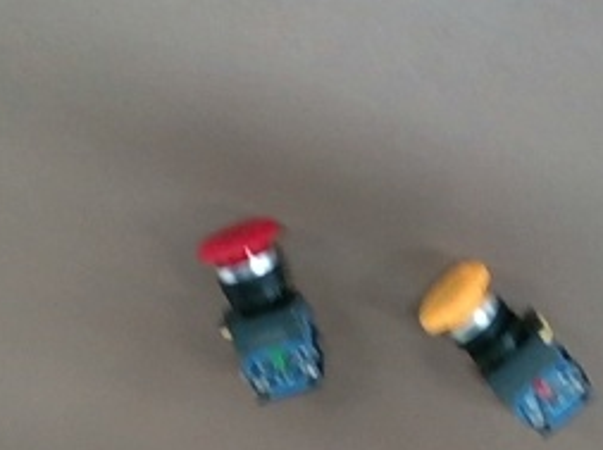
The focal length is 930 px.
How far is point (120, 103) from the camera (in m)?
0.415
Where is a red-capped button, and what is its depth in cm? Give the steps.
Location: (249, 239)
Edges: (202, 257), (279, 226)
Apparent size = sqrt((279 - 202)^2 + (257 - 226)^2) = 83 px
Physical size ≈ 3.7 cm
Depth = focal length * physical size / apparent size = 930 * 3.7 / 83 = 41.5 cm
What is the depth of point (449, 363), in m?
0.438
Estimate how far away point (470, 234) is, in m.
0.422
